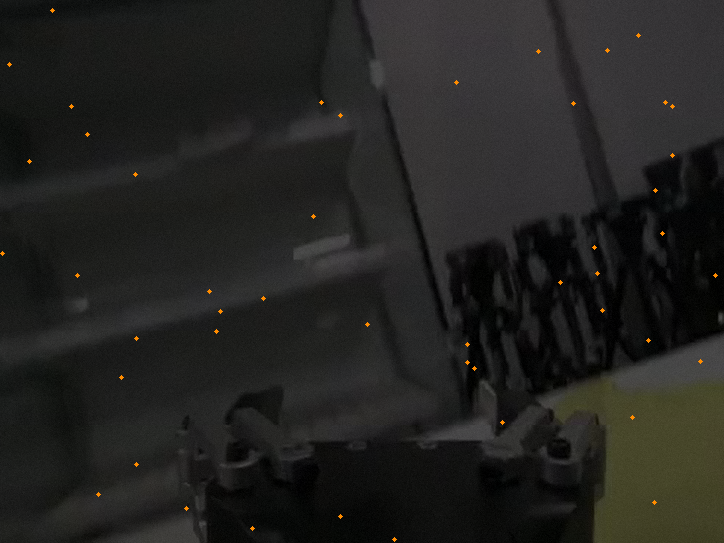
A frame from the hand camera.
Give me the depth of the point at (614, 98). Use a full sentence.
From where the picture was taken, the point at (614, 98) is about 197.2 centimetres away.
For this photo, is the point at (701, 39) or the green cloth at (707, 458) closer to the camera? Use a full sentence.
Between the point at (701, 39) and the green cloth at (707, 458), the one that comes first in depth is the green cloth at (707, 458).
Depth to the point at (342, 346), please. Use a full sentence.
From where the picture was taken, the point at (342, 346) is about 130.7 centimetres away.
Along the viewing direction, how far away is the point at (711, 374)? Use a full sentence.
From the viewpoint of this photo, the point at (711, 374) is 52.1 centimetres away.
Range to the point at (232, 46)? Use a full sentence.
The camera is separated from the point at (232, 46) by 125.8 centimetres.
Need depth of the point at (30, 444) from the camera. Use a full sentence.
The estimated depth of the point at (30, 444) from the camera is 101.8 centimetres.
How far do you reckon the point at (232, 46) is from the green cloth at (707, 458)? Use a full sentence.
Measured in 3D, the distance from the point at (232, 46) to the green cloth at (707, 458) is 129.5 centimetres.
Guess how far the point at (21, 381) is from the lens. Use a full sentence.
The depth of the point at (21, 381) is 103.5 centimetres.
